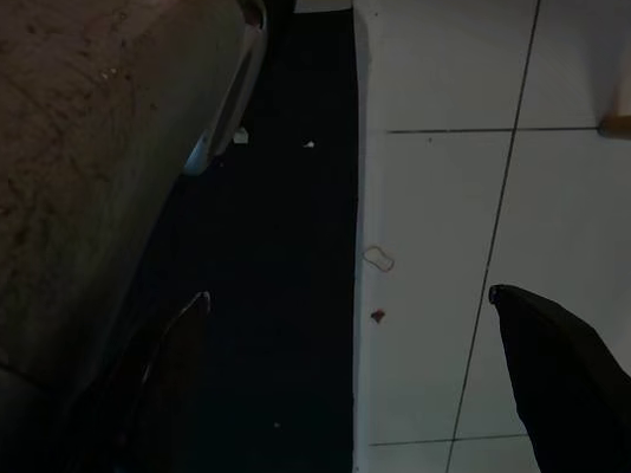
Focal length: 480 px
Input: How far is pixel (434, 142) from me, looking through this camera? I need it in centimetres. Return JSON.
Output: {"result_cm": 58.9}
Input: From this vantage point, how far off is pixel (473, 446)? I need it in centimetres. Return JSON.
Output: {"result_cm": 80.0}
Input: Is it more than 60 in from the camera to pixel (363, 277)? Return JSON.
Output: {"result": false}
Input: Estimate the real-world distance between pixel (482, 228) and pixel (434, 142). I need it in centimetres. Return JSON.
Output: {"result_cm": 13.7}
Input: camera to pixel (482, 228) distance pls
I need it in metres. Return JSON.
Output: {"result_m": 0.636}
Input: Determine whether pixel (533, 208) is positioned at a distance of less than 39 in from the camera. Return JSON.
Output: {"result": true}
